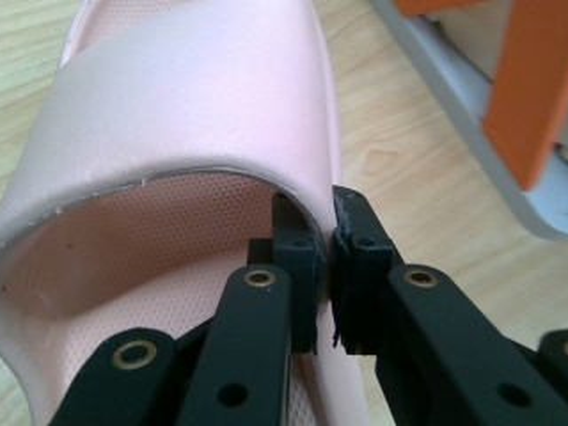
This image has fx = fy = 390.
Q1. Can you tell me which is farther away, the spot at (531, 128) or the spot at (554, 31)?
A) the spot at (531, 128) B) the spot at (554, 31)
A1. A) the spot at (531, 128)

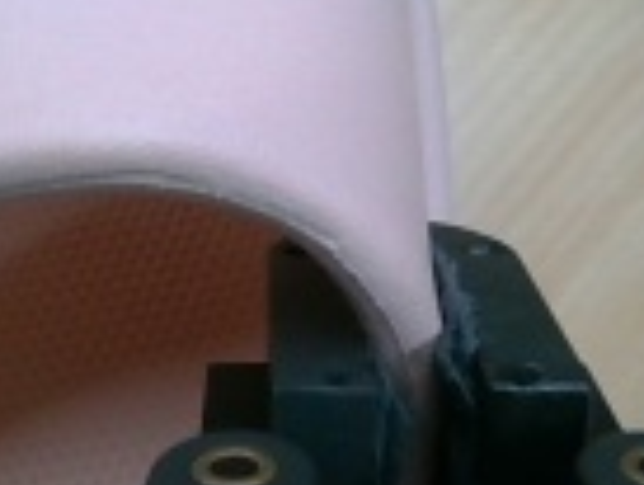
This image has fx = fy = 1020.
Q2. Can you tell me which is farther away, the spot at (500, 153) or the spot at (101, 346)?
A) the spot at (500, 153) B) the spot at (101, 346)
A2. A) the spot at (500, 153)

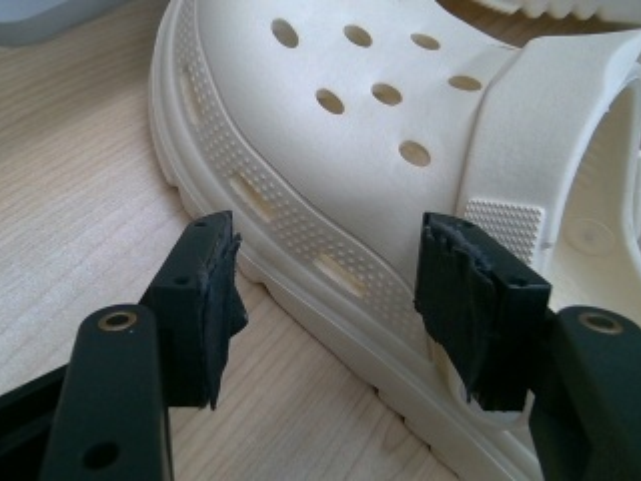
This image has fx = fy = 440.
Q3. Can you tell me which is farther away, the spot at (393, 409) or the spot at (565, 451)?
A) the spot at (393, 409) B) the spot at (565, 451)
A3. A) the spot at (393, 409)

